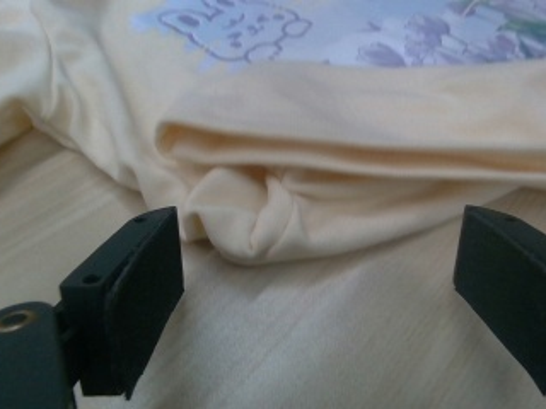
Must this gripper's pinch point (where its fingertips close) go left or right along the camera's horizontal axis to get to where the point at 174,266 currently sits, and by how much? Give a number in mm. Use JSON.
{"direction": "left", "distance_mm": 35}

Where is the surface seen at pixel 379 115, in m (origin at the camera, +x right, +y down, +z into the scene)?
(0.040, -0.034, 0.139)

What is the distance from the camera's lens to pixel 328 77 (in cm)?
15.5

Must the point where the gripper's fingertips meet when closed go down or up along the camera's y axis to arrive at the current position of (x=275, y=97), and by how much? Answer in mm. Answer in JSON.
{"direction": "up", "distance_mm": 46}

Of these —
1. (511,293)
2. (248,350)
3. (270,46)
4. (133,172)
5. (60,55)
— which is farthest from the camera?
(270,46)

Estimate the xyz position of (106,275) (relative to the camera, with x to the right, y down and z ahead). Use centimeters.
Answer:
(-2.8, 1.2, 6.3)

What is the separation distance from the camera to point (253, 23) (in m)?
0.202

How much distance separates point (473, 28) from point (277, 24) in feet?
0.368

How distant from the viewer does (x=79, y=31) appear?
15.9cm

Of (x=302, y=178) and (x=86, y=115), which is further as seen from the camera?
(x=86, y=115)

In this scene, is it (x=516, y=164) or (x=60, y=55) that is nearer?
(x=516, y=164)

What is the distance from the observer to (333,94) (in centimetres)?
14.6

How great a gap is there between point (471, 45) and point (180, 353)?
20.6cm

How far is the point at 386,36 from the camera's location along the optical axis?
197 millimetres

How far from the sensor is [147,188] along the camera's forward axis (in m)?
0.116

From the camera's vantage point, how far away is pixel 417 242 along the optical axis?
12.0cm

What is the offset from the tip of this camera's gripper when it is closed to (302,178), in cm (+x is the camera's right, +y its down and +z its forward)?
(-0.3, -1.6, 0.1)

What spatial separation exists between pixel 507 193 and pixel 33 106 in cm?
17.1

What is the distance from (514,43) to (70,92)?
0.721 feet

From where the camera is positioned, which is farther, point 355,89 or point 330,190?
point 355,89

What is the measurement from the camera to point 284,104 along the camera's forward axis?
0.433 ft

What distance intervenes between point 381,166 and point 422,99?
5.0 cm

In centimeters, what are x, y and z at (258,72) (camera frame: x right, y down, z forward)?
(-0.6, -5.3, 14.9)

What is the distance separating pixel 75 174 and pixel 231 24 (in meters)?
0.118

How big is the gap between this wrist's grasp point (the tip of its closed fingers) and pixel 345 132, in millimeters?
35

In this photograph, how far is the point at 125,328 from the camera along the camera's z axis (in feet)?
0.216

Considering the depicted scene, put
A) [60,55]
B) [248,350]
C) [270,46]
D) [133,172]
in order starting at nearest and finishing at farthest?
[248,350] → [133,172] → [60,55] → [270,46]
